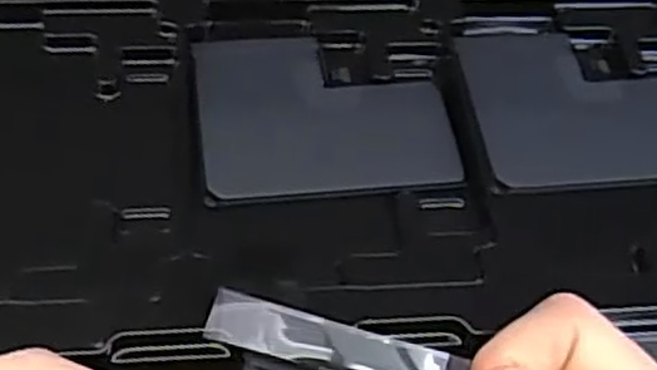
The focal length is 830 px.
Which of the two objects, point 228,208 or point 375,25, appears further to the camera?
point 375,25

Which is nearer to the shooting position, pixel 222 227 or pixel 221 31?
pixel 222 227

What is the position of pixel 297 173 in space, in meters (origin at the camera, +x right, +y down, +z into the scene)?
(-0.011, -0.004, 0.287)

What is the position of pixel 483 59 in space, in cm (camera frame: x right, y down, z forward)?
(5.9, -4.8, 31.7)

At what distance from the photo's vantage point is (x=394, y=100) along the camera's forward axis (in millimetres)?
306

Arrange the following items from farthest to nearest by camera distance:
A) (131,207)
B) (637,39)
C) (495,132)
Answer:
(637,39)
(495,132)
(131,207)

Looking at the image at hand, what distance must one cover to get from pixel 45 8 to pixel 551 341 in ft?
0.717

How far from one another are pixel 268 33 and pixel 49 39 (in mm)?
83

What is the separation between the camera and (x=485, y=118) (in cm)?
30.4

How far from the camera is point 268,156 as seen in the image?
28.9 centimetres

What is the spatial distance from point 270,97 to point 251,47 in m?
0.024

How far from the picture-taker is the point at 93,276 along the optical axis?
0.833 feet

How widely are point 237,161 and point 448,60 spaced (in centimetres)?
9.2

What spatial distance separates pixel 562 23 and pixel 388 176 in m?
0.105

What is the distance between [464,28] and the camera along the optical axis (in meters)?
0.323

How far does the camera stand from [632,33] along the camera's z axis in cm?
33.4

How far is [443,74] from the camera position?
0.313 metres

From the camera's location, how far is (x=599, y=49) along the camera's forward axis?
12.98 inches

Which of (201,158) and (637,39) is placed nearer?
(201,158)

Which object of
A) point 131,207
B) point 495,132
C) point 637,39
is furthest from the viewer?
point 637,39

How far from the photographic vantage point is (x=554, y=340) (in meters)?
0.198

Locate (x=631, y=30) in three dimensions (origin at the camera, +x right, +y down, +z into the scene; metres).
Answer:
(0.120, -0.062, 0.334)
